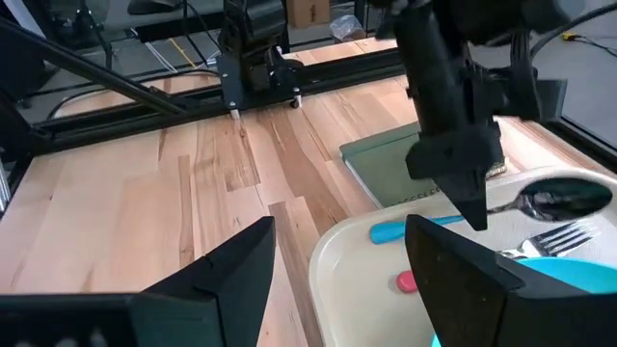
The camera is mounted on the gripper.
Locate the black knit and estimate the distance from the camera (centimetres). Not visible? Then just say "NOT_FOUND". NOT_FOUND
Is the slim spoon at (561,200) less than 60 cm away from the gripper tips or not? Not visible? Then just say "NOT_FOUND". Yes.
